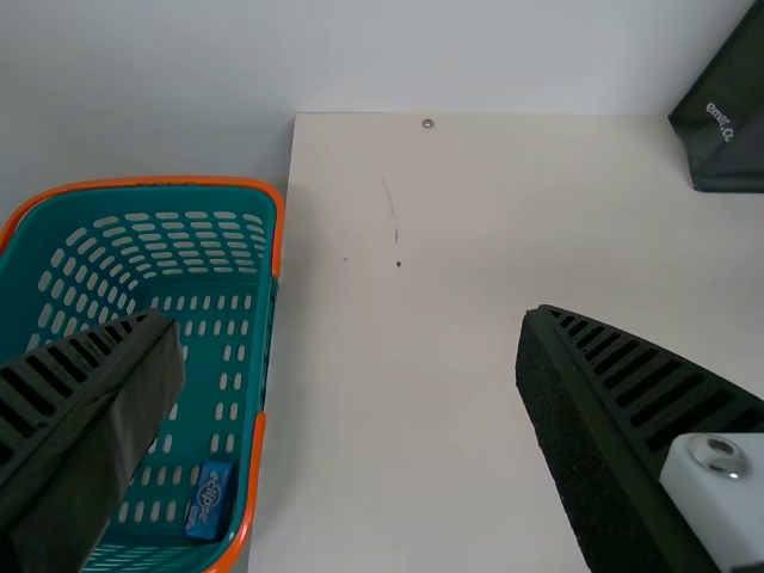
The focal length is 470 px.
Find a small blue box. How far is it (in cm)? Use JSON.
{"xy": [210, 492], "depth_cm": 50.4}
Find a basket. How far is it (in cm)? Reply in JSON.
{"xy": [97, 251], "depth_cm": 54.5}
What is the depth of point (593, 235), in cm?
51.8
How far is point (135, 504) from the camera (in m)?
0.52
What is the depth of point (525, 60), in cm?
53.9
